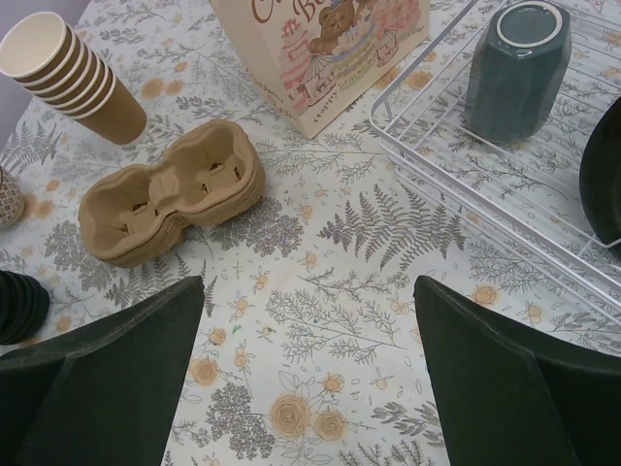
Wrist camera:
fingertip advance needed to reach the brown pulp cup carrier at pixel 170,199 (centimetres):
22
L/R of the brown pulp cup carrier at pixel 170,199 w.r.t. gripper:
left
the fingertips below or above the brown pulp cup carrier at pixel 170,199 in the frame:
below
